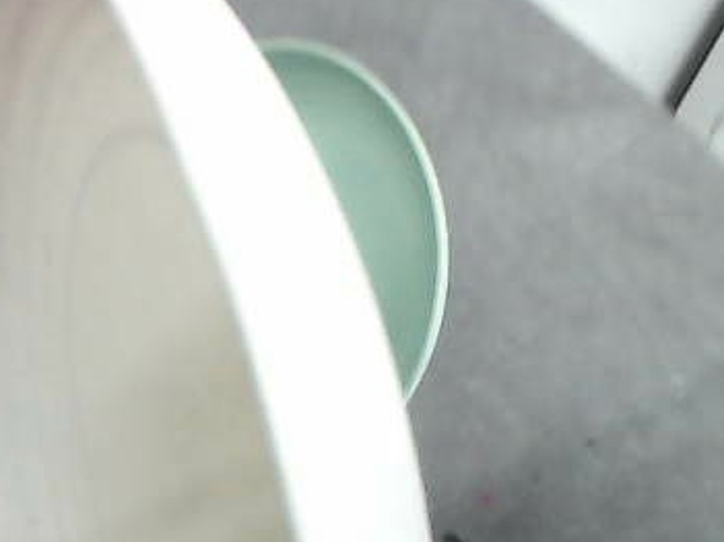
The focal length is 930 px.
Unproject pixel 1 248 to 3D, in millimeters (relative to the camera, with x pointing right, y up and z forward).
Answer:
(-80, 5, 213)

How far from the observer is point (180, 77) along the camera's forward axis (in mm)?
84

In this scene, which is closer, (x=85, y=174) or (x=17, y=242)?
(x=85, y=174)

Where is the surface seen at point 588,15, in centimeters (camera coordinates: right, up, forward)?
(29.1, 32.6, 122.3)

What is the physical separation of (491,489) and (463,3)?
0.564m

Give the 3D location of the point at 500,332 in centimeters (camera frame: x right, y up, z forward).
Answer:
(9.1, -4.0, 60.8)

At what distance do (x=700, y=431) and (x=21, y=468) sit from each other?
18.88 inches

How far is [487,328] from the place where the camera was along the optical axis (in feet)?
1.993

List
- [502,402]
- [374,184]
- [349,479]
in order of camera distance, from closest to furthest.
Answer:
[349,479] → [374,184] → [502,402]

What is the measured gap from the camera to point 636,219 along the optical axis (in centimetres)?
75.3

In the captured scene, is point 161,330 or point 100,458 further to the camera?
point 100,458

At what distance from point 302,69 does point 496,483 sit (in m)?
0.248

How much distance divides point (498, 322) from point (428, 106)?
24.0 centimetres

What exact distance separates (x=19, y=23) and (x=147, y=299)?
5.4cm

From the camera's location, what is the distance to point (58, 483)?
0.216 metres

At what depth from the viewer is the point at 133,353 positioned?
18.6cm

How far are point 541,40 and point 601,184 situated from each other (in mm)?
213

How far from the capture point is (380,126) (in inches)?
16.50

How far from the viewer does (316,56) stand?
0.422 meters

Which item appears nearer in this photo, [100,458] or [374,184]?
[100,458]

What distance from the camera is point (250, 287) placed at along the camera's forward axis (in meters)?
0.076

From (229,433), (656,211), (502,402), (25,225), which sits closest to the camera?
(229,433)

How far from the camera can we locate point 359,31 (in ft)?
2.742
